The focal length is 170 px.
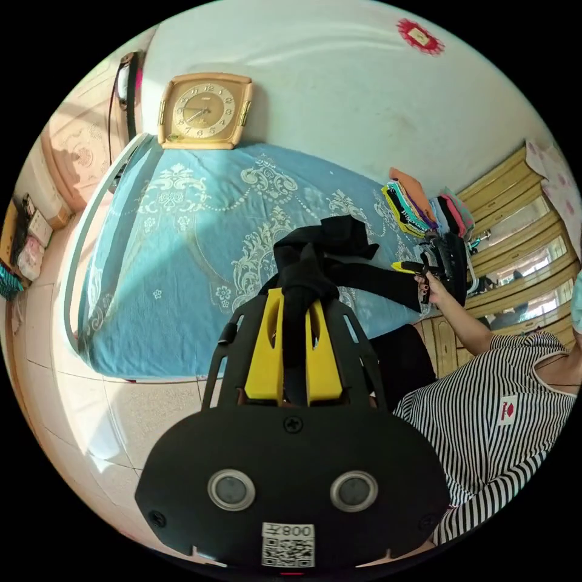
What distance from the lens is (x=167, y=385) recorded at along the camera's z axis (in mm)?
937

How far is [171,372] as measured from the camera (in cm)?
41.2

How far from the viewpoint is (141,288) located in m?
0.415

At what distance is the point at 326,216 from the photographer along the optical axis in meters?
0.818

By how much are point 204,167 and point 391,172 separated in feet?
4.740

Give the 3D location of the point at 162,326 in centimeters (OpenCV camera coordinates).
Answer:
(-39.4, 8.9, 42.0)

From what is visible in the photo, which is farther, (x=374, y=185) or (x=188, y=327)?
(x=374, y=185)

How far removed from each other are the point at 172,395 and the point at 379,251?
67.11 inches

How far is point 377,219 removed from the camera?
3.347 ft

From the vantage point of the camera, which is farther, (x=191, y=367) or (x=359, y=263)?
(x=359, y=263)

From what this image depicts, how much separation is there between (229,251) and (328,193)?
27.23 inches

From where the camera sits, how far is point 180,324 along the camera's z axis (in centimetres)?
44.6

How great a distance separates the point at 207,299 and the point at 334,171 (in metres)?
1.168

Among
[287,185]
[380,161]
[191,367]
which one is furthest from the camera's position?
[380,161]

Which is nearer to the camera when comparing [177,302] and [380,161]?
[177,302]

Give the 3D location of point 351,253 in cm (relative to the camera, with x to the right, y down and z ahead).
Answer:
(28.9, -21.8, 80.6)

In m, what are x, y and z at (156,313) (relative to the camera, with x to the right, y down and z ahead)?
(-0.418, 0.049, 0.421)

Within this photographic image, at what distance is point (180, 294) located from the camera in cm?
46.8

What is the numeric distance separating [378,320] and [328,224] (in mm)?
517

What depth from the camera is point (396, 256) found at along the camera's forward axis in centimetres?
98.0

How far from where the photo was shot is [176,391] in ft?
3.126

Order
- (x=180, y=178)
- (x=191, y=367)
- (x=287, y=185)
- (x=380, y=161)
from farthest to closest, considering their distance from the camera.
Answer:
(x=380, y=161)
(x=287, y=185)
(x=180, y=178)
(x=191, y=367)

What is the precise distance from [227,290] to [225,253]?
0.453 feet
